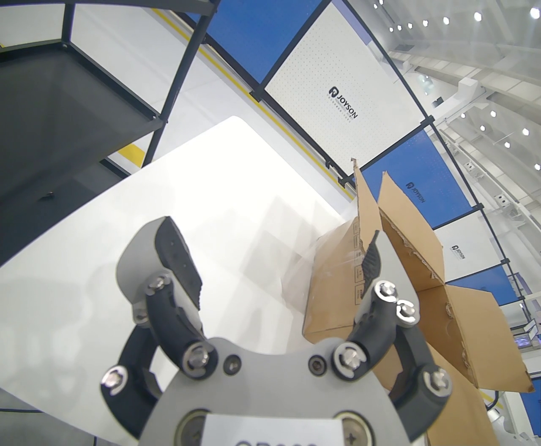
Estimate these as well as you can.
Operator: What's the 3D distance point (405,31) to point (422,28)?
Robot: 1.4 ft
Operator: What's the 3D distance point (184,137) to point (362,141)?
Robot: 6.3 ft
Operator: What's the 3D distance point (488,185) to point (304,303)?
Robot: 22.0 ft
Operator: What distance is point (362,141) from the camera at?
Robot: 7.5 ft
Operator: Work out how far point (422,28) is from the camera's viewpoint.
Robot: 14.6 ft
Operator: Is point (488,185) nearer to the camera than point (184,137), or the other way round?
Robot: point (184,137)
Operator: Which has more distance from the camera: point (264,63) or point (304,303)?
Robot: point (264,63)
